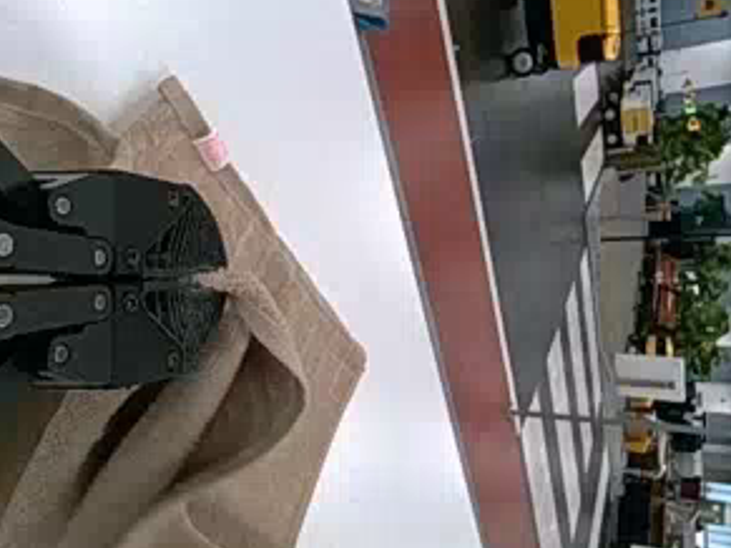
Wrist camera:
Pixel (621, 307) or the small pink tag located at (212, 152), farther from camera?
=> pixel (621, 307)
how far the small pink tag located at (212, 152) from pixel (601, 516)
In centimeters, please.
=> 809.0 cm
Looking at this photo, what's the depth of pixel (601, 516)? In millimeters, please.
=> 7000 mm
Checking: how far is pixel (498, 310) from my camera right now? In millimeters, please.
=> 3564 mm
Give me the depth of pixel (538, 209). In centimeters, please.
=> 459.3 cm
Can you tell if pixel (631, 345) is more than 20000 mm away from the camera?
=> no
